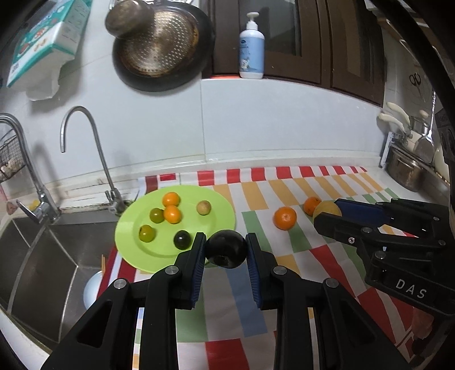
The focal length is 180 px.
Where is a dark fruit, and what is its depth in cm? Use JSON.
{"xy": [226, 252], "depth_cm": 10.7}
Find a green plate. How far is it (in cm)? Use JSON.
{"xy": [133, 244], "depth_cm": 25.0}
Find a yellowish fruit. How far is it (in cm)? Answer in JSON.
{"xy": [327, 209], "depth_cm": 13.1}
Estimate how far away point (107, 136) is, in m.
0.349
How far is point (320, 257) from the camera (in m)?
0.236
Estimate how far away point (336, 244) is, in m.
0.252
